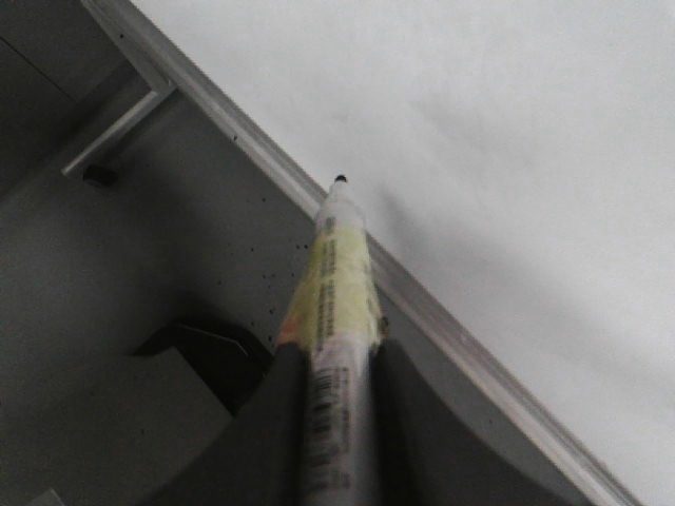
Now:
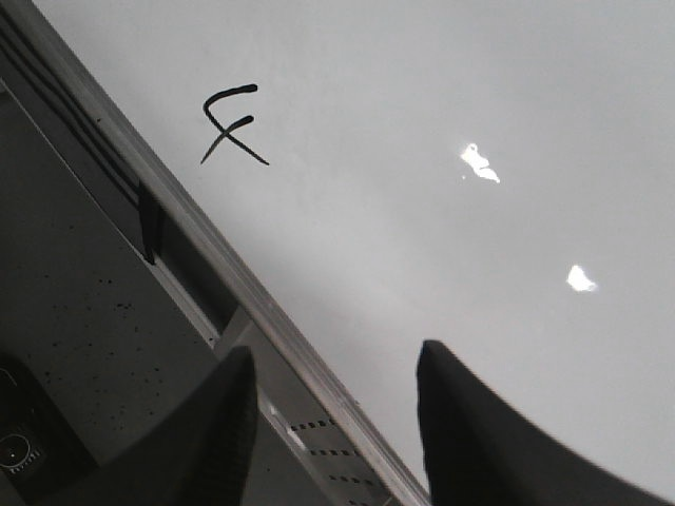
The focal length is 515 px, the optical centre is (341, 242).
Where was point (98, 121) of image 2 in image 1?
[235, 139]
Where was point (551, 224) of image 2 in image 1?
out of view
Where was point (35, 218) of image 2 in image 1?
[233, 198]
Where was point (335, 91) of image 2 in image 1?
[518, 39]
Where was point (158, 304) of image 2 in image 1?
hidden
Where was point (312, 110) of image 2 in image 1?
[485, 75]
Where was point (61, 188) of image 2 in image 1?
[249, 165]
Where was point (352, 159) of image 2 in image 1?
[558, 137]
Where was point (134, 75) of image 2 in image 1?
[258, 77]
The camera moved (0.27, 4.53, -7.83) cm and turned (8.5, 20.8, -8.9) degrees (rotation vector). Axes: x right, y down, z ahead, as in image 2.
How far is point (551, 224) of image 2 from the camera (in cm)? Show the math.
In image 1: out of view, so can't triangulate
Depth by eye ≈ 25.9 cm
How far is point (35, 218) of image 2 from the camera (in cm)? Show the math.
In image 1: (233, 198)
Lens distortion: small
Corrected for the turn = (233, 198) rotated by (-8.5, -20.8, 8.9) degrees = (16, 239)
Disparity in y = 239 - 218 = 21 px
Pixels from centre = 239 - 242 = -3 px
Depth = (focal length * move down - pixels from centre * move ahead) / disparity = (515 * 4.53 - (-3) * (-7.83)) / 21 = (2332.95 - 23.49) / 21 = 2309.46 / 21 = 110.0 cm
